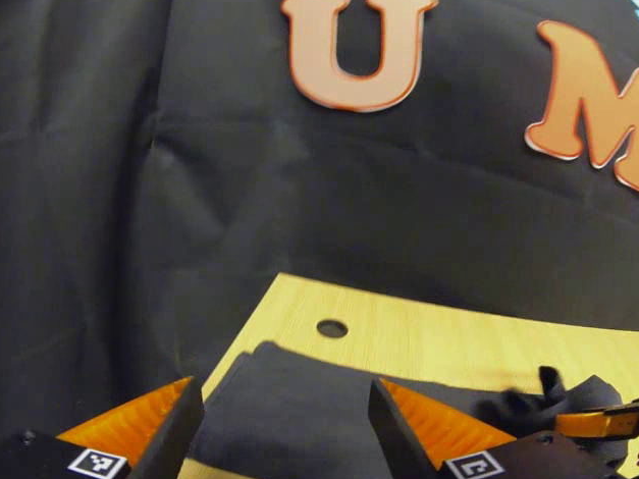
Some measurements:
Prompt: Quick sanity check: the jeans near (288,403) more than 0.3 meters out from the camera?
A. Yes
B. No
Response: A

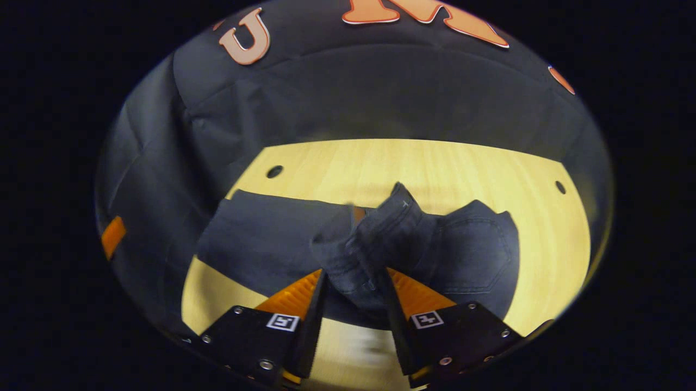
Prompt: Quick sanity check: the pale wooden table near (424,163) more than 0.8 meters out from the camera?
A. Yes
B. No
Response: B

